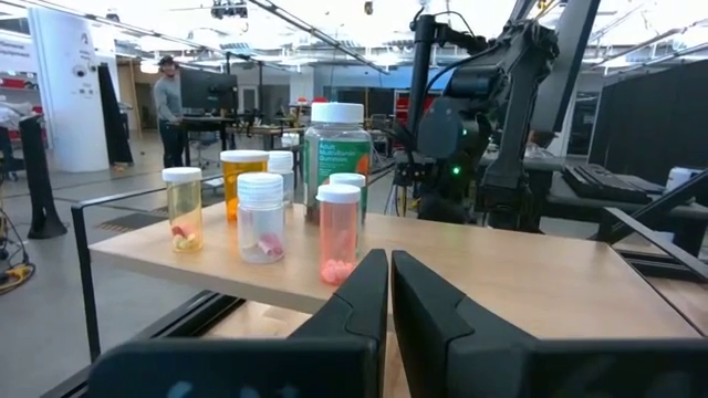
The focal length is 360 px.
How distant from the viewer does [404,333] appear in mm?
85

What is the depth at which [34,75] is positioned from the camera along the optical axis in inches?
170.16

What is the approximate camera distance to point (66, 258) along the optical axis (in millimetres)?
2495

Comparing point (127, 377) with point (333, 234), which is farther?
point (333, 234)

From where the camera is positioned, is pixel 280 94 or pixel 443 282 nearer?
pixel 443 282

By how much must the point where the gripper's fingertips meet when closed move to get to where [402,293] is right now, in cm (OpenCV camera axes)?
(0.1, 0.3, -2.4)

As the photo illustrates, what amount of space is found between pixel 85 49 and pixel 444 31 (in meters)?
5.228

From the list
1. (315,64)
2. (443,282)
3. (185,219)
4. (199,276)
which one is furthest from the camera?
(315,64)

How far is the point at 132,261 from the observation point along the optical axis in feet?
0.848

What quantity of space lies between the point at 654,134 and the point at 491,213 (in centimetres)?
345.2

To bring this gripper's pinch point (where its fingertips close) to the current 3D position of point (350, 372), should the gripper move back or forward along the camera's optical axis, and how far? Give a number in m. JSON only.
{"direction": "back", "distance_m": 0.074}

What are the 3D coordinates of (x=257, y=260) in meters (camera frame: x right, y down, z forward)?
(-0.071, 0.041, 0.255)

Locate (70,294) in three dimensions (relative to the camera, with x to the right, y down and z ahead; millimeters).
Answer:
(-1634, 525, 2017)

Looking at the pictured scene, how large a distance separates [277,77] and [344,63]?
38.35 inches

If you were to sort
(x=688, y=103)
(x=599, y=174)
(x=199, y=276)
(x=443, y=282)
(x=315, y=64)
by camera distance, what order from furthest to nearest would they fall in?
(x=315, y=64)
(x=688, y=103)
(x=599, y=174)
(x=199, y=276)
(x=443, y=282)

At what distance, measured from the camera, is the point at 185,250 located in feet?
0.893

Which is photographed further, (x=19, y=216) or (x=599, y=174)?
(x=19, y=216)

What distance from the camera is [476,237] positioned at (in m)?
0.330

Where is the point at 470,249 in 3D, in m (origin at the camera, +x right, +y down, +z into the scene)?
(0.094, 0.039, 0.297)

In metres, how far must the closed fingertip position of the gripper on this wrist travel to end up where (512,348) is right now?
0.071

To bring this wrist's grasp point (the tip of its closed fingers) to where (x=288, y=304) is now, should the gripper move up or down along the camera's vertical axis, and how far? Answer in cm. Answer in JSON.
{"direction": "down", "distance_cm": 4.3}

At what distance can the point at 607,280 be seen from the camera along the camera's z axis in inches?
9.73

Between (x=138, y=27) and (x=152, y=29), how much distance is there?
157 mm

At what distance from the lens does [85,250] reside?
273 mm

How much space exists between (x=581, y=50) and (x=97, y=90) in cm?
557.4

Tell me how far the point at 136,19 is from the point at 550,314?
5.585m

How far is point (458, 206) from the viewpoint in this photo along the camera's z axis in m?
0.484
